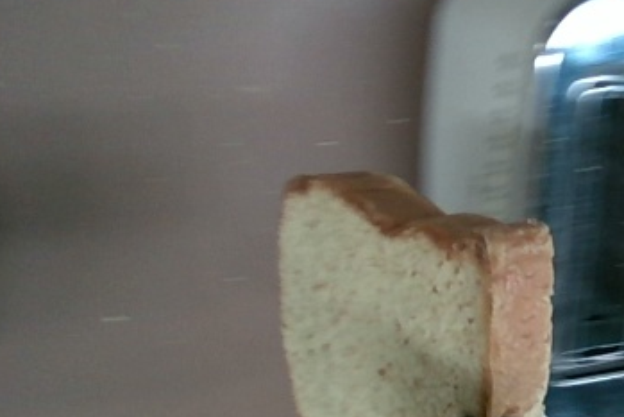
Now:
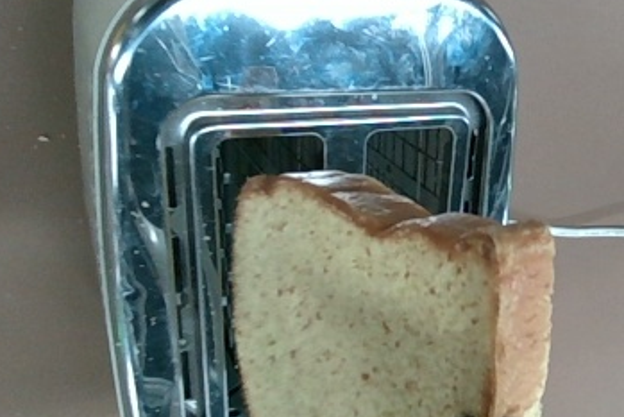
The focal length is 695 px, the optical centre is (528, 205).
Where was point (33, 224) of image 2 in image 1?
hidden
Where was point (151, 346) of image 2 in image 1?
hidden
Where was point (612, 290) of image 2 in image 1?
out of view
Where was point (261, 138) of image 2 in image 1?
out of view
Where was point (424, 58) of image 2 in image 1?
out of view
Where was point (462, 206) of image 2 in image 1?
out of view
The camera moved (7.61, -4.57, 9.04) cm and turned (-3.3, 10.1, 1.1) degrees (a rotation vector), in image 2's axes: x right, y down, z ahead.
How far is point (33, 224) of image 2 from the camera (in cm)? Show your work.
Same point in image 1: hidden, so can't triangulate
Depth ~ 36.0 cm
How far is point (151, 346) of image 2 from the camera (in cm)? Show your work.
Same point in image 1: hidden, so can't triangulate
Depth ~ 23.6 cm
